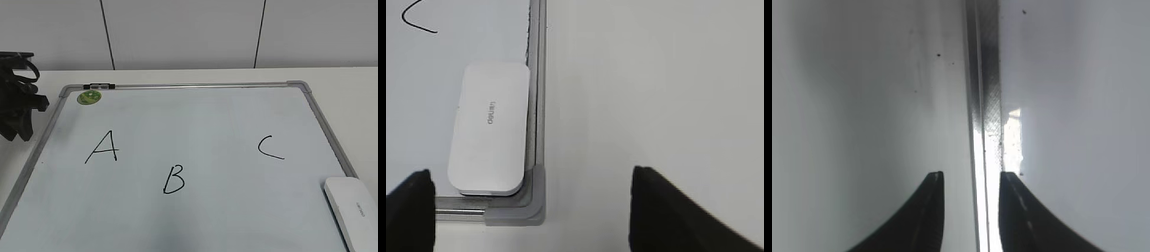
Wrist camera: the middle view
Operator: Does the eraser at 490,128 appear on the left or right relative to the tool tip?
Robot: It's left for the eraser at 490,128.
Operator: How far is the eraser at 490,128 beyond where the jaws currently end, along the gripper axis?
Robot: About 22.4 cm, forward only.
